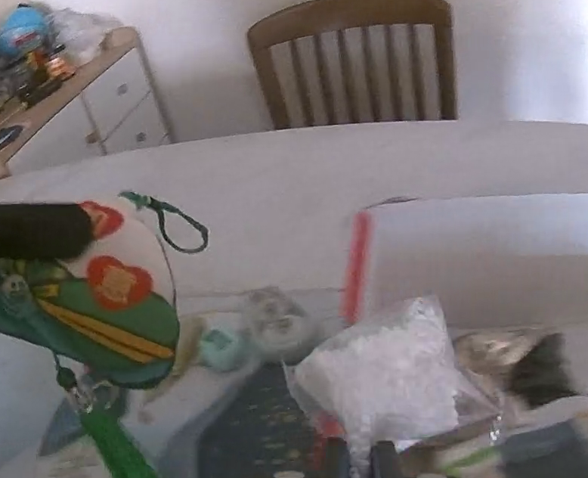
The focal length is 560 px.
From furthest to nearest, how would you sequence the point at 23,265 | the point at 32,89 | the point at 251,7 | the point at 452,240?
the point at 251,7 → the point at 32,89 → the point at 452,240 → the point at 23,265

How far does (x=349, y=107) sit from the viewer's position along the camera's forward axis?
4.372 feet

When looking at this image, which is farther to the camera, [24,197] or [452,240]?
[24,197]

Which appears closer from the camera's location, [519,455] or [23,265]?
[23,265]

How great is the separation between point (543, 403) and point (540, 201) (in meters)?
0.122

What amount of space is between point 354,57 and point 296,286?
36.21 inches

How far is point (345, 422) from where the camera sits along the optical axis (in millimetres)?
133

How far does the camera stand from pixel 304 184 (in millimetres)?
607

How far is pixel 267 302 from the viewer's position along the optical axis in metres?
0.447

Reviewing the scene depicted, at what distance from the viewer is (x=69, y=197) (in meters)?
0.748

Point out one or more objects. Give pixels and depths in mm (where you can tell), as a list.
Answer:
- wooden chair [356, 63]: 1271 mm
- clear plastic bag [382, 365]
- pouch [110, 297]: 184 mm

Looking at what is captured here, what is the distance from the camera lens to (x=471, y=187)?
0.532 meters

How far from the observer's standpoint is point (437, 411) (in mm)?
135

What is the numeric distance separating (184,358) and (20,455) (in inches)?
6.46

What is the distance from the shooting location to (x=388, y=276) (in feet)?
1.224

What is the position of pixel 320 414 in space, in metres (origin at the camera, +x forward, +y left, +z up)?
(0.139, -0.006, -0.044)

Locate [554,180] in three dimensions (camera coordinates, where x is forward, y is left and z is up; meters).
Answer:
(0.514, -0.254, 0.064)

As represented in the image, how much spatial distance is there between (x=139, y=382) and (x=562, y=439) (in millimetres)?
199
